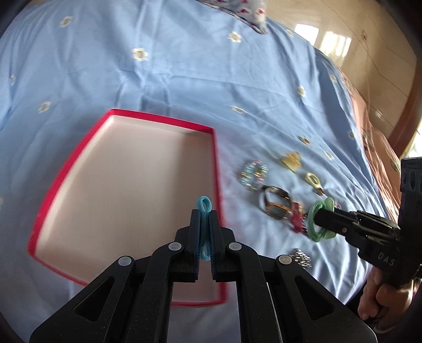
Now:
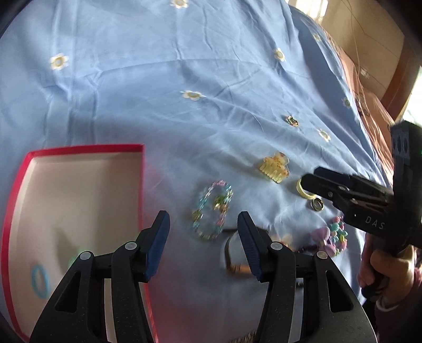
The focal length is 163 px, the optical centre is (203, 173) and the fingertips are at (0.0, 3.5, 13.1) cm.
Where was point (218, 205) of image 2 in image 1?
[259, 173]
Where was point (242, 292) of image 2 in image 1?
[275, 227]
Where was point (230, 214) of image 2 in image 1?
[265, 180]
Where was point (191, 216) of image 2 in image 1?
[242, 175]
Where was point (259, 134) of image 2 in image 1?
[282, 142]
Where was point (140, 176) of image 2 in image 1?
[213, 146]
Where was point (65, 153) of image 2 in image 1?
[147, 119]
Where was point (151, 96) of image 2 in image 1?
[210, 104]
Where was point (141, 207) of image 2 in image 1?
[215, 163]
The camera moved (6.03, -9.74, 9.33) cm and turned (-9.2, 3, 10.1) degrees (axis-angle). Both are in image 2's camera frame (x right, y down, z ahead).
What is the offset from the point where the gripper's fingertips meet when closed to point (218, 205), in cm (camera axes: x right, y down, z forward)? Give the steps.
Match in image 1: (259, 173)
Lens distortion: small
With the camera's turn undone = (259, 173) rotated by (9.2, -3, -10.1) degrees = (247, 138)
Disparity in y = 138 - 205 = -67 px
Pixels from centre = 138 - 173 = -35 px
Depth = (focal length × move down - pixels from centre × move ahead) / disparity = (163 × (-9.74) - (-35) × 9.33) / (-67) = (-1587.62 - (-326.55)) / (-67) = -1261.07 / (-67) = 18.8 cm
Right of the camera = (x - centre x) × depth / focal length = (218 - 203) × 18.8 / 163 = 1.7 cm
Down from the camera = (y - centre y) × depth / focal length = (205 - 173) × 18.8 / 163 = 3.7 cm
Offset = (right, down, depth) - fingertips = (1.7, 3.7, 18.8) - (0.0, 3.5, 13.1) = (1.7, 0.2, 5.7) cm
Between the fingers? no
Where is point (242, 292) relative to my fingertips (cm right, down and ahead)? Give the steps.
Match in image 1: (275, 227)
Lens distortion: too large to triangulate
Depth ≈ 12.9 cm
Right of the camera ≈ 4.0 cm
Down from the camera ≈ 12.1 cm
Offset = (right, down, depth) - fingertips = (4.0, 12.1, 12.9) - (0.0, 3.5, 13.1) = (4.0, 8.6, -0.2) cm
Between the fingers? no
